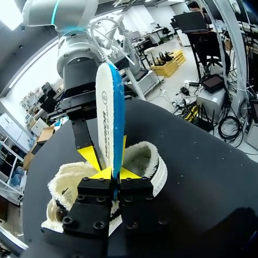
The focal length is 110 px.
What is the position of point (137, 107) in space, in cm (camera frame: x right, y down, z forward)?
(2.6, -6.0, 31.9)

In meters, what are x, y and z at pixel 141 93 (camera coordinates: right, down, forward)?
(0.178, -0.502, 1.546)

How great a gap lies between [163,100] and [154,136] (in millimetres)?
1440

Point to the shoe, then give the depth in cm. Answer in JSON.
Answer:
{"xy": [147, 158], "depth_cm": 15.3}

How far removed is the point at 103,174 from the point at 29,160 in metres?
1.772

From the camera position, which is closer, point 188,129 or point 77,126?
point 77,126

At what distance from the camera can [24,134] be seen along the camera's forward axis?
2952mm

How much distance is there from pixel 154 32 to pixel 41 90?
5.990 meters

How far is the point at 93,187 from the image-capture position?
0.234 ft

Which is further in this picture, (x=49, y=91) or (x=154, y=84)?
(x=49, y=91)

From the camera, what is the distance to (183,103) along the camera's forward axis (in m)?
1.237

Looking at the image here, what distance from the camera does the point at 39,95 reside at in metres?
3.362

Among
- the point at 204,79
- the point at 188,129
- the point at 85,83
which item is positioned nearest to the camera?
the point at 85,83

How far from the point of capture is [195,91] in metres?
1.320

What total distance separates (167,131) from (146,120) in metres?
0.067

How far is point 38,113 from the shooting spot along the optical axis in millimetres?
3322

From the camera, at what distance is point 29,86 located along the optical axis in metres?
2.983

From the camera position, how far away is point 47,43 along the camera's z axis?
8.158 feet

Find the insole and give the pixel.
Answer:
(110, 113)
